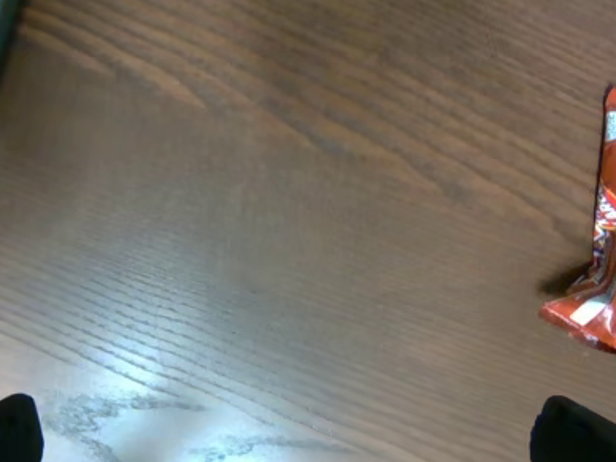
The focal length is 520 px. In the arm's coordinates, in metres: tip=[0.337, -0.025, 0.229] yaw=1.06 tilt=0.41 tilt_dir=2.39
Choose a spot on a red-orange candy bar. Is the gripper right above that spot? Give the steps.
Red-orange candy bar: pixel (592, 311)
Spot straight below the gripper: (244, 272)
Offset right in the picture ≈ 0.215 m
Offset up in the picture ≈ -0.021 m
Picture right, in the arm's axes = (cos(yaw), sin(yaw)) = (cos(1.06), sin(1.06)) = (0.489, 0.872)
Picture up, in the arm's axes = (-sin(yaw), cos(yaw)) = (-0.872, 0.489)
Move = offset right · picture right + offset up · picture up = 0.215 · (0.489, 0.872) + (-0.021) · (-0.872, 0.489) = (0.123, 0.177) m
New position = tip + move = (0.337, -0.025) + (0.123, 0.177) = (0.460, 0.152) m
Length of the move = √(0.123² + 0.177²) = 0.216 m
Lined up (within 0.02 m)? 0.216 ≥ 0.02, so no
